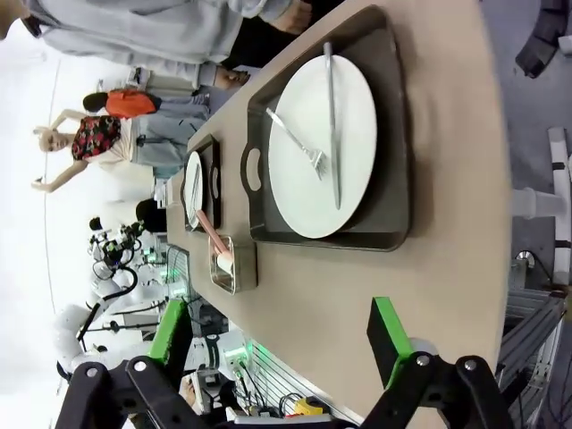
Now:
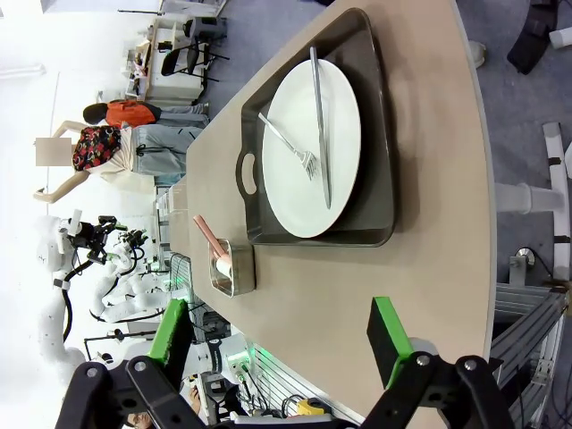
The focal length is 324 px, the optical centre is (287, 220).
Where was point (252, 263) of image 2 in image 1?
[254, 260]
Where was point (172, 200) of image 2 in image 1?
[171, 192]
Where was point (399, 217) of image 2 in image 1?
[413, 222]
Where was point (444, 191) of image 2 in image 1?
[461, 198]
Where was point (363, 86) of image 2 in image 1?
[380, 85]
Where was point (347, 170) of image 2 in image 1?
[359, 171]
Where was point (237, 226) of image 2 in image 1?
[239, 222]
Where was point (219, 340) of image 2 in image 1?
[217, 336]
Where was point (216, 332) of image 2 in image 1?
[212, 326]
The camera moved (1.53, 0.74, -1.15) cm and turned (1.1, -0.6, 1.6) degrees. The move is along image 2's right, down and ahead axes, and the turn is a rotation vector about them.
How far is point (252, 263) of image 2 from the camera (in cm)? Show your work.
In image 1: (254, 260)
Lens distortion: small
Corrected for the turn = (254, 260) rotated by (-1.1, 0.6, -1.6) degrees = (259, 267)
Disparity in x = 259 - 252 = 7 px, too small to triangulate
Depth ≈ 68.5 cm
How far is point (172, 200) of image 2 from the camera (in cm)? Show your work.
In image 1: (171, 192)
Lens distortion: small
Corrected for the turn = (171, 192) rotated by (-1.1, 0.6, -1.6) degrees = (174, 202)
Disparity in x = 174 - 172 = 2 px, too small to triangulate
Depth ≈ 237.3 cm
